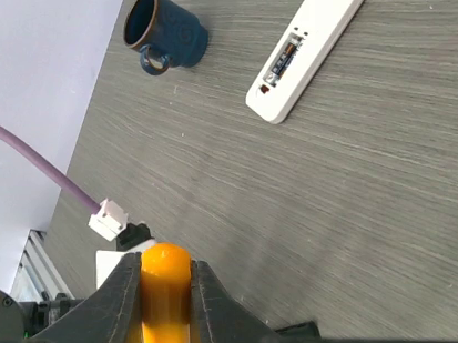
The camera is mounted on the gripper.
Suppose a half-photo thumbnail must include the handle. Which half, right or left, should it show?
left

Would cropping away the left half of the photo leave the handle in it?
no

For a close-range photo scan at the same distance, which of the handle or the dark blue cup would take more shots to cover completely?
the dark blue cup

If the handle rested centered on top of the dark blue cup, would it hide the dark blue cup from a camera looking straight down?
no

